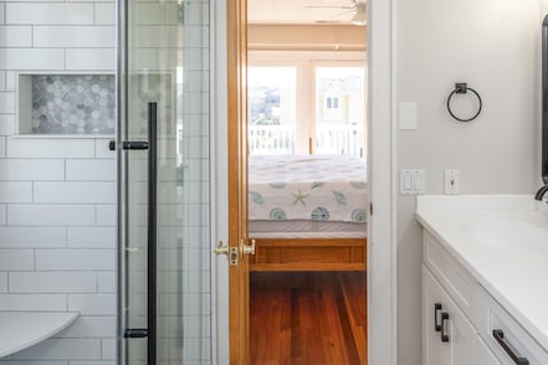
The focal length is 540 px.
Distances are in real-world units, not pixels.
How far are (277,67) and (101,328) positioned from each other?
5.54 m

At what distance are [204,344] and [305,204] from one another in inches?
62.6

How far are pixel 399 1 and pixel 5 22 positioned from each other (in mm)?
1767

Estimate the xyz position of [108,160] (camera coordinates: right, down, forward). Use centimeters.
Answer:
(-74, -10, 249)

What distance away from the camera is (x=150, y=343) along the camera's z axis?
1.69 m

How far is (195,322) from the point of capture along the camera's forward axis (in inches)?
92.7

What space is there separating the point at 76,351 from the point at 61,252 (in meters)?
0.47

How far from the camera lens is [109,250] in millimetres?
2533

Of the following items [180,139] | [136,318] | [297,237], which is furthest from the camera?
[297,237]

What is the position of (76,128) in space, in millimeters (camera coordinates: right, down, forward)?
(-904, -248, 2540)

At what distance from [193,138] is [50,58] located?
78 cm

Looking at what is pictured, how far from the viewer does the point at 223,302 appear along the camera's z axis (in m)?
2.60

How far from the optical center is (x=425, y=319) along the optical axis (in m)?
2.48

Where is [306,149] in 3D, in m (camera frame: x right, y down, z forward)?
(0.46, -0.46, 7.65)

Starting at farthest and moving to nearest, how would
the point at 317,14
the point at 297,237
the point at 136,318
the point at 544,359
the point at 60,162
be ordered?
the point at 317,14
the point at 297,237
the point at 60,162
the point at 136,318
the point at 544,359

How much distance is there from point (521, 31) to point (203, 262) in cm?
181

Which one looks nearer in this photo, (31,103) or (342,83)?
(31,103)

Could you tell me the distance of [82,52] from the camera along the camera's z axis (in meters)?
2.46

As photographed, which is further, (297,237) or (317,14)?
(317,14)

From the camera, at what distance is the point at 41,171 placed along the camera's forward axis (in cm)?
249

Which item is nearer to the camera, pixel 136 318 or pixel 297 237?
pixel 136 318

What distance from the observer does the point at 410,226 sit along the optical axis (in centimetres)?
257

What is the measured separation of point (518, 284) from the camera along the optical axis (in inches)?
57.2
